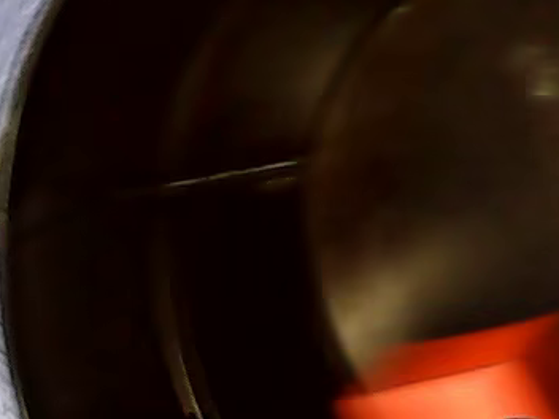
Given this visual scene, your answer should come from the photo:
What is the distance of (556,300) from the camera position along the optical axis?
20.4 centimetres

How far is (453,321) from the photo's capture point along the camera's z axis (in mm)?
216

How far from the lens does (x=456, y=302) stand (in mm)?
215

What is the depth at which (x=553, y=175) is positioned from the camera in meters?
0.201

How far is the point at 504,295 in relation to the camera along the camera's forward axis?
21.0cm

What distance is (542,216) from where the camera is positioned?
0.203 metres

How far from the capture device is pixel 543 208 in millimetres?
203

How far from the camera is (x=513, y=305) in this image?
0.685ft
